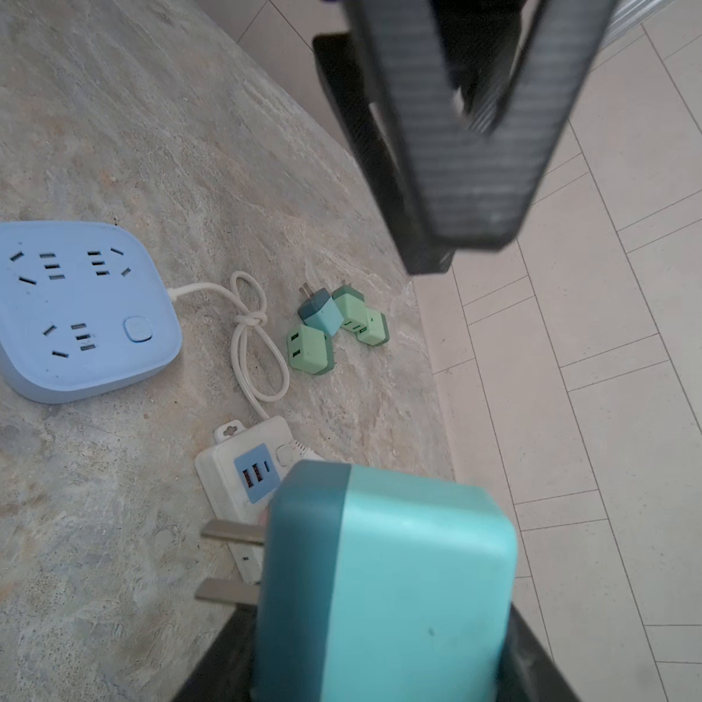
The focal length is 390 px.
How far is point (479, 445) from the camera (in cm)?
65.1
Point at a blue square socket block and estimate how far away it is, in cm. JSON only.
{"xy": [71, 309], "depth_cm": 23.8}
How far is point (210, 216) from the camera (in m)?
0.408
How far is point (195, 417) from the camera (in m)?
0.318
